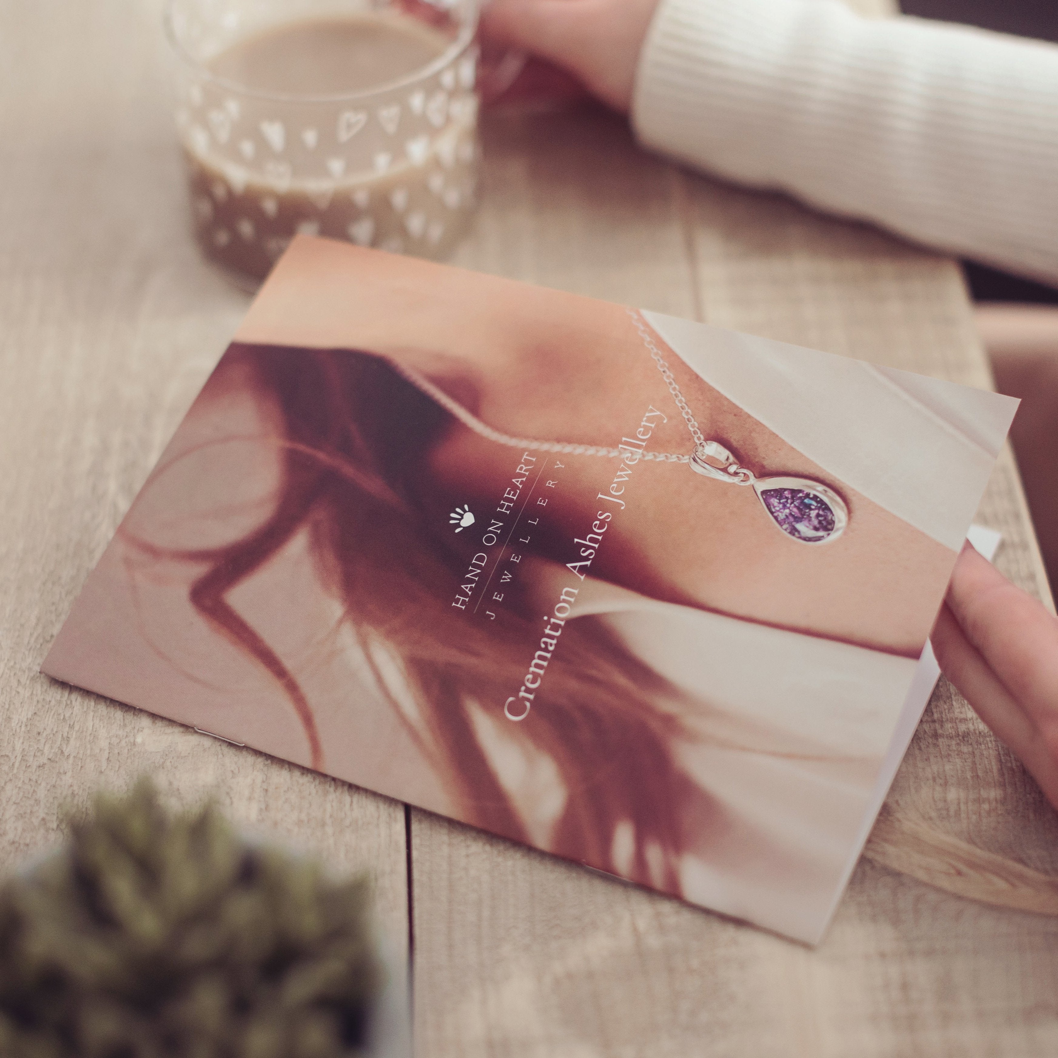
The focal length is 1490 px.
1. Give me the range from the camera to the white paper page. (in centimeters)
About 38.8 cm from the camera.
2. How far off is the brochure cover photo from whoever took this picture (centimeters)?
Somewhere near 38.9 cm.
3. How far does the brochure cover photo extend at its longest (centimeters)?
Somewhere around 20.9 cm.
